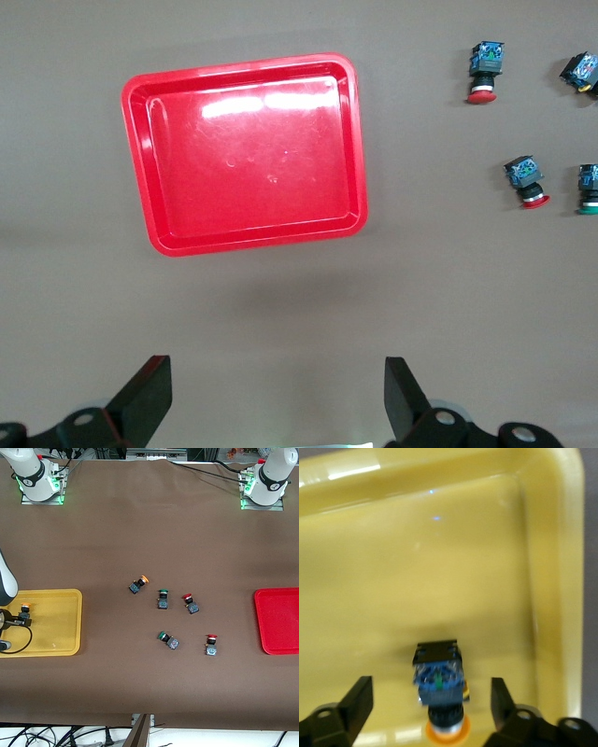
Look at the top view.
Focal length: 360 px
is the red tray at (248, 154) over 800 millimetres wide
Yes or no?
no
Could you estimate how far the red tray at (248, 154) is from the camera?
roughly 548 millimetres
